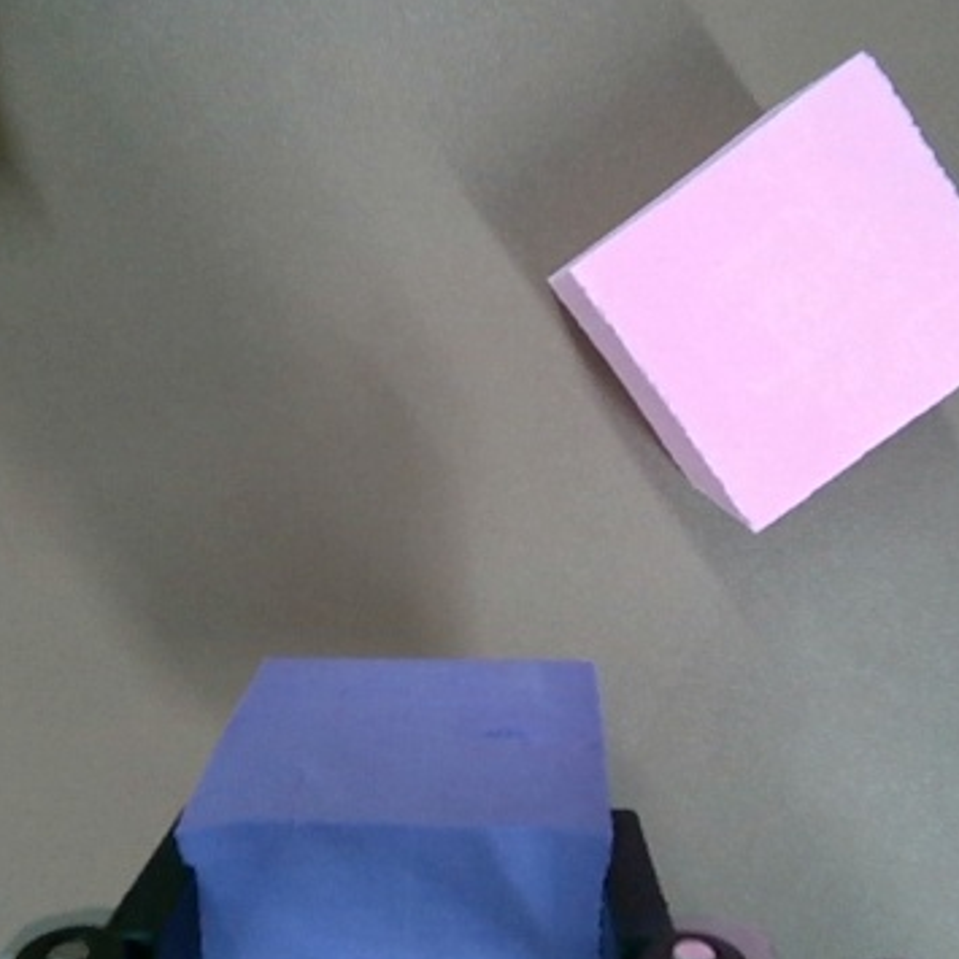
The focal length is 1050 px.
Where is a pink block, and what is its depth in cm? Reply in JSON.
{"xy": [809, 290], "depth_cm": 18.6}
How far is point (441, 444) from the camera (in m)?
0.25
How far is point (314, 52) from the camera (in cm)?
23.5
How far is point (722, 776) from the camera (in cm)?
26.4
